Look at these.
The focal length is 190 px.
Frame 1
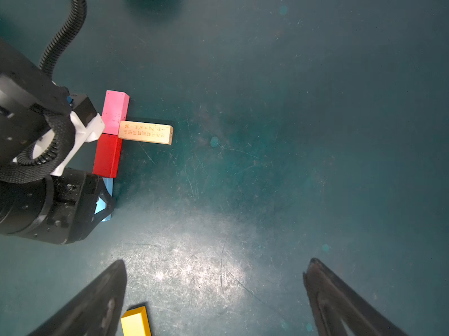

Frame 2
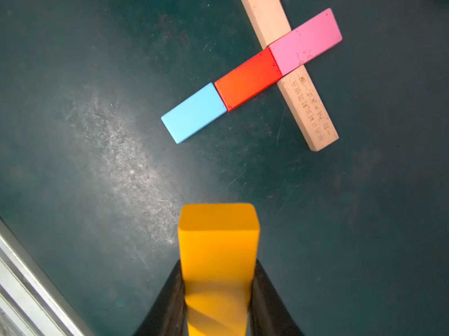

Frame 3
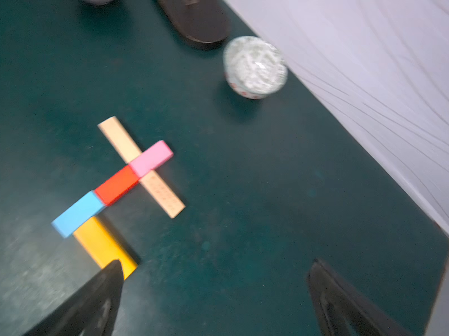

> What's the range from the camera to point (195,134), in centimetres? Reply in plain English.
The depth of point (195,134) is 35.0cm.
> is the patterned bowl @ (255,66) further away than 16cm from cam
yes
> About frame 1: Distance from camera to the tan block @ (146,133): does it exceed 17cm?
yes
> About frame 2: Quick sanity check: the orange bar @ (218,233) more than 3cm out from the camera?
yes
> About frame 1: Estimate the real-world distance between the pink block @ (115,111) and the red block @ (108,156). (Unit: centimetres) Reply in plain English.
Going straight from the pink block @ (115,111) to the red block @ (108,156) covers 6.2cm.
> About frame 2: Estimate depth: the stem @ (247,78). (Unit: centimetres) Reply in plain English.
The stem @ (247,78) appears at a camera distance of 18.1cm.
